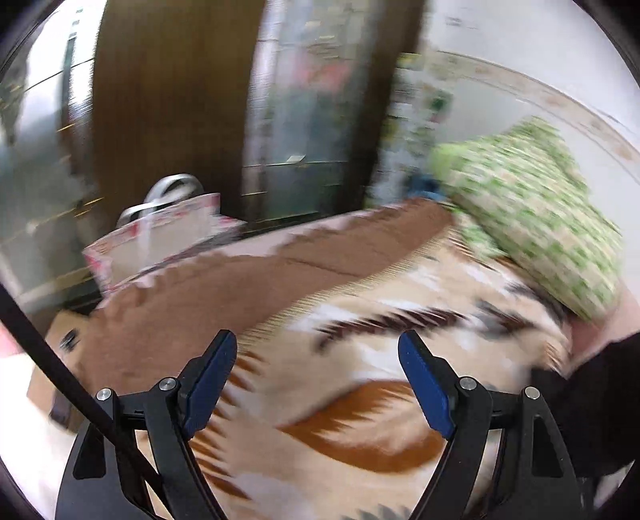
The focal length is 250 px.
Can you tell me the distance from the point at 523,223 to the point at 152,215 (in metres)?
0.731

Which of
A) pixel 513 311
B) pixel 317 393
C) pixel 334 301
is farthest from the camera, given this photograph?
pixel 513 311

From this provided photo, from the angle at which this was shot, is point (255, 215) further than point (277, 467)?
Yes

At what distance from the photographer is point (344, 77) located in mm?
589

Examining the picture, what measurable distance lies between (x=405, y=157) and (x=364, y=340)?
0.667 metres

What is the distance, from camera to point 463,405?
58 mm

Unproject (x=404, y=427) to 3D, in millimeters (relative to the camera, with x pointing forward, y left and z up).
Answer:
(182, -79, -148)

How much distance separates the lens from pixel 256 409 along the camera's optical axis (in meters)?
0.186

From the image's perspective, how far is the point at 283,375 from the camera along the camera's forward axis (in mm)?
216

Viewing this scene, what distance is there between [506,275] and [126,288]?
65.7cm

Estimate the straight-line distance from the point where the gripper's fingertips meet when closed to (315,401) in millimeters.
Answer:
115

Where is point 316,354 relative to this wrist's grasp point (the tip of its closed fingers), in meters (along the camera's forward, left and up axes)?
(0.110, 0.002, -0.054)

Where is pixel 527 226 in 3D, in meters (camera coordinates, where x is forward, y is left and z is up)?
(0.351, -0.413, 0.081)

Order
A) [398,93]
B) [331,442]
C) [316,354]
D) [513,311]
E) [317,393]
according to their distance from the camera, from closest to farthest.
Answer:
1. [331,442]
2. [317,393]
3. [316,354]
4. [513,311]
5. [398,93]

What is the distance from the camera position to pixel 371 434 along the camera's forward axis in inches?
7.07

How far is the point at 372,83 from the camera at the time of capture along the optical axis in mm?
639

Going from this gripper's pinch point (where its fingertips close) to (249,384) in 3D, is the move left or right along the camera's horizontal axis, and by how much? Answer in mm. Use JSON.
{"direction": "left", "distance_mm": 63}

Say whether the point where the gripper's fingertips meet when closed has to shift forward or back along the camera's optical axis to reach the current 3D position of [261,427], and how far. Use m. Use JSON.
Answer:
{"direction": "forward", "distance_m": 0.045}

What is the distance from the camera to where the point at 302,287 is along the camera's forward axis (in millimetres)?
305

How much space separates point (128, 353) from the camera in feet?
0.601

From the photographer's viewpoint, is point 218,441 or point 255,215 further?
point 255,215

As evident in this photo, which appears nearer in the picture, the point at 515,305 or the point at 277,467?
the point at 277,467

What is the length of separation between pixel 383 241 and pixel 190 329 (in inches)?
13.22

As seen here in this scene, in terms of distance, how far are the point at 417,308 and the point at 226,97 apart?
0.608m

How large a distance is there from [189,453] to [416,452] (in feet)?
0.700

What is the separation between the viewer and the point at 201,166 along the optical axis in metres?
0.543

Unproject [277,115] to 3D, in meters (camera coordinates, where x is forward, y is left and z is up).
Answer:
(0.581, 0.113, 0.418)
